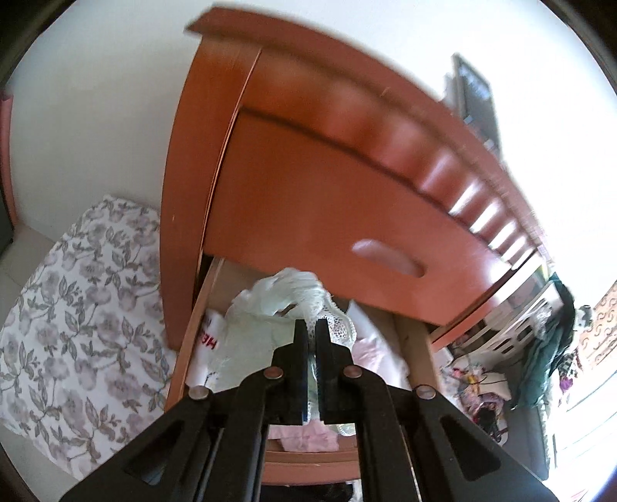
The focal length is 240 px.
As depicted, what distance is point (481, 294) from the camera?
0.277 metres

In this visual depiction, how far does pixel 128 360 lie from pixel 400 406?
45.7 centimetres

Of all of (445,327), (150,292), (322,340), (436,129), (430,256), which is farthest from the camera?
(150,292)

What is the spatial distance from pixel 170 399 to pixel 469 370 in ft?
3.052

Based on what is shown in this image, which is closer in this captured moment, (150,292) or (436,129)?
(436,129)

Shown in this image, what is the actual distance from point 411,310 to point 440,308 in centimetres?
4.9

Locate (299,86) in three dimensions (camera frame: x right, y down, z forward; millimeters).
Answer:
(-5, -116, 122)

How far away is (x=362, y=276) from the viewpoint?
25.2 centimetres

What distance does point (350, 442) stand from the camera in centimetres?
24.2

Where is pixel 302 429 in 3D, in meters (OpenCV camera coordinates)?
(-0.005, 0.180, 0.214)

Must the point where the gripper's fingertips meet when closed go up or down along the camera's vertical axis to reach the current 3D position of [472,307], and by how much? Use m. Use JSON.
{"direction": "down", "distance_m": 0.030}

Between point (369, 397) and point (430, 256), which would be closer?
point (369, 397)

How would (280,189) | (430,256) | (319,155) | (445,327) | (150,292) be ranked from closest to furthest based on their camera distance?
(319,155)
(280,189)
(430,256)
(445,327)
(150,292)

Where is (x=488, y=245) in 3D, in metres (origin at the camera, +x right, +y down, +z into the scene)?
(0.212, -0.023, 0.217)

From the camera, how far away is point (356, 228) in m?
0.210

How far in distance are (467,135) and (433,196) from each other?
69 mm

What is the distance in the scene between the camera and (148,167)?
512 millimetres

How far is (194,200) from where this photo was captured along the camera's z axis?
0.180 metres

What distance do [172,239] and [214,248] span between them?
0.045 m

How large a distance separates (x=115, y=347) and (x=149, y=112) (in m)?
0.556

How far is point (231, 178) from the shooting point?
176 millimetres

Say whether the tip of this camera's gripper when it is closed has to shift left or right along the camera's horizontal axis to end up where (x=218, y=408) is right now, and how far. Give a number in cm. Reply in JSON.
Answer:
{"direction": "left", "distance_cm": 2.8}

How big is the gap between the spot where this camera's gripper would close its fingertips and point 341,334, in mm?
21

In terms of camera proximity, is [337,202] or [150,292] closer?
[337,202]

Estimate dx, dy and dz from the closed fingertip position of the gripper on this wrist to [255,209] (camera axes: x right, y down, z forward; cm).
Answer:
(-4.5, -8.3, 6.6)

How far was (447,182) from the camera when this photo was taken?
16.9 cm

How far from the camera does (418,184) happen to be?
17.5 cm
